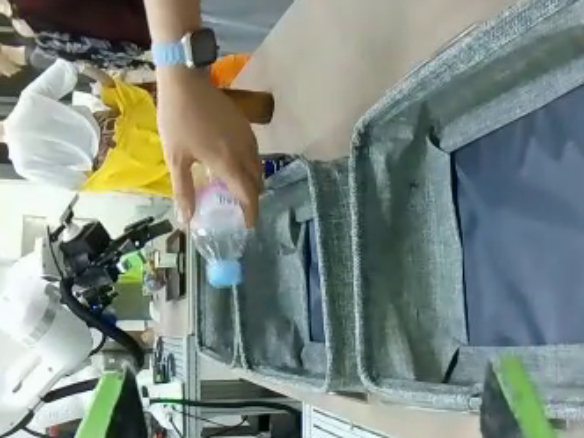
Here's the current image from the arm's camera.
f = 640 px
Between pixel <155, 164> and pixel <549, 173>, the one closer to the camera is pixel <549, 173>.
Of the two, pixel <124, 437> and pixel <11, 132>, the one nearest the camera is pixel <124, 437>.
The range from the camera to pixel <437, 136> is twenty inches.
